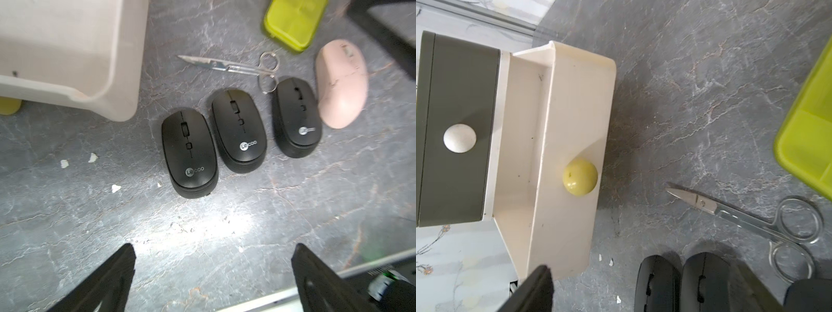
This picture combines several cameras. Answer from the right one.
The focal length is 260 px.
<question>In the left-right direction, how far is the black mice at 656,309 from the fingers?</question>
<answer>right by 1.9 cm</answer>
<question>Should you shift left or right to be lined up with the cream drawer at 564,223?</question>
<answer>left</answer>
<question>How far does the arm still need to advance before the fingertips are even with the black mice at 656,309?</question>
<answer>8.0 cm</answer>
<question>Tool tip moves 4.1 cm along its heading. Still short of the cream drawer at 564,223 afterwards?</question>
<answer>yes</answer>
